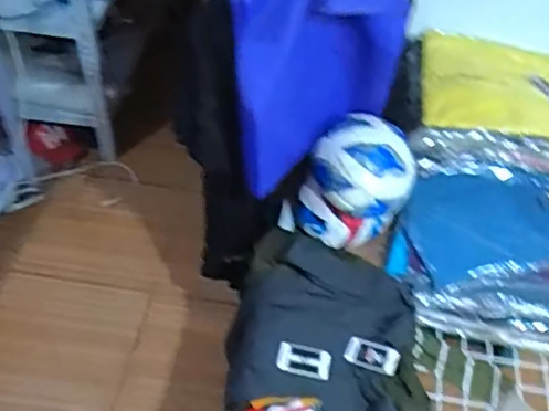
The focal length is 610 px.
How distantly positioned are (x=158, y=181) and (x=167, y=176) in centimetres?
3.5

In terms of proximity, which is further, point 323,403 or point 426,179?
point 426,179

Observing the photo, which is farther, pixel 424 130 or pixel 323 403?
pixel 424 130

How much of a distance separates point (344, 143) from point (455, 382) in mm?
493

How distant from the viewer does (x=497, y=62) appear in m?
1.329

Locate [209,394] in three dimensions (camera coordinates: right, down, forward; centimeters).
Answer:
(-16.1, 47.2, 154.1)

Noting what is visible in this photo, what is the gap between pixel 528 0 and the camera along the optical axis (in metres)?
1.278

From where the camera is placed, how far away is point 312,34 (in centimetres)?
102.3

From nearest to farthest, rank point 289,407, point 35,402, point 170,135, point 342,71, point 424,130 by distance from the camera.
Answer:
point 289,407
point 342,71
point 424,130
point 35,402
point 170,135

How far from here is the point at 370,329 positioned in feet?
3.723

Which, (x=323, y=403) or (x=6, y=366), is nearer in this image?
(x=323, y=403)

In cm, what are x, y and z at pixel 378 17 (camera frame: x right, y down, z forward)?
(17.9, -32.3, 104.1)

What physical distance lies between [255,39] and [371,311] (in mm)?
540

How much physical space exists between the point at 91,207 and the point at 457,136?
1.198 meters

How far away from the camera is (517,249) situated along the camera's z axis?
1.166 metres

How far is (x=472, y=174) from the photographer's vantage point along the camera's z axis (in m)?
1.290

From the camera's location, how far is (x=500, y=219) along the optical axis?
1.212 metres

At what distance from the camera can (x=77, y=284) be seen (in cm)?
175.1

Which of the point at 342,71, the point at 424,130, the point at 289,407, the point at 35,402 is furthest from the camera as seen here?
the point at 35,402

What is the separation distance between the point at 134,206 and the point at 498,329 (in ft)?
3.972

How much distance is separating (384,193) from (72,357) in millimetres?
952

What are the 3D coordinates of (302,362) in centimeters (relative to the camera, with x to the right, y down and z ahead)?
(5.0, 27.9, 108.7)

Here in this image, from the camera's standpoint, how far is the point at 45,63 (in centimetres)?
189.9
